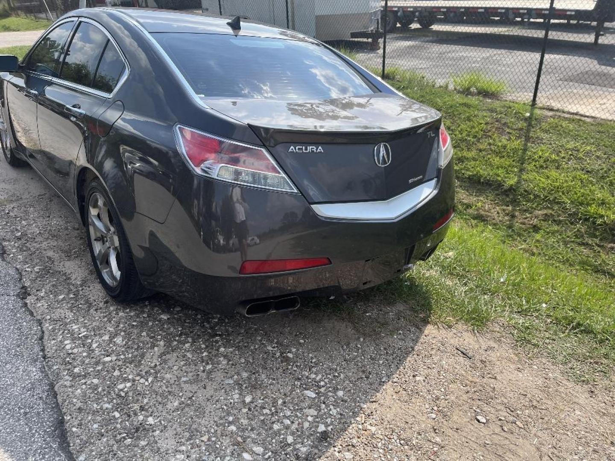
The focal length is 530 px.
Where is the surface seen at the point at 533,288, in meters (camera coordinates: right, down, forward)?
(1.60, 0.41, 3.72)

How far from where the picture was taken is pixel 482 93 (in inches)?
330

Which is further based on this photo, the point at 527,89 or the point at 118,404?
the point at 527,89

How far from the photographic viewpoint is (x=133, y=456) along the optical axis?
2.24 m

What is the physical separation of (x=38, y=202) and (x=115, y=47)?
232 centimetres

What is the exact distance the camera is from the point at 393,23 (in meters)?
19.1

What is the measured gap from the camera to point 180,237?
100 inches

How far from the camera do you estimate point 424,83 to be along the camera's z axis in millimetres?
9062

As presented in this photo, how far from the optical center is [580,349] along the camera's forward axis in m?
3.10

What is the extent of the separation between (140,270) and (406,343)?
157 centimetres

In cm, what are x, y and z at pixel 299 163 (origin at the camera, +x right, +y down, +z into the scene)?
(-4, -31, 246)

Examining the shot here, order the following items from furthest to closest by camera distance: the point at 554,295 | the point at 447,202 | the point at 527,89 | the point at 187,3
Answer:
the point at 187,3, the point at 527,89, the point at 554,295, the point at 447,202

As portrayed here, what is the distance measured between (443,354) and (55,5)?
33.0m

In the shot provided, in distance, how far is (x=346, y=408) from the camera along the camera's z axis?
2543 millimetres

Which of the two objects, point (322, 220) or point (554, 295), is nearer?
point (322, 220)

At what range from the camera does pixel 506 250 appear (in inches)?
181

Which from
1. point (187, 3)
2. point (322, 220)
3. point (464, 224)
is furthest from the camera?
point (187, 3)

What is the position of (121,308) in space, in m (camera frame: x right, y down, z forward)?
(-1.15, 0.48, 3.27)

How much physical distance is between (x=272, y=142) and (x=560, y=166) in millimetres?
4604

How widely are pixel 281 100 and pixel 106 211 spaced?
1.29m

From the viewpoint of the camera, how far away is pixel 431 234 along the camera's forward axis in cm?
297

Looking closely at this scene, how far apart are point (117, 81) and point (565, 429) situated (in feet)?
10.00

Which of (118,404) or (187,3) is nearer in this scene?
(118,404)
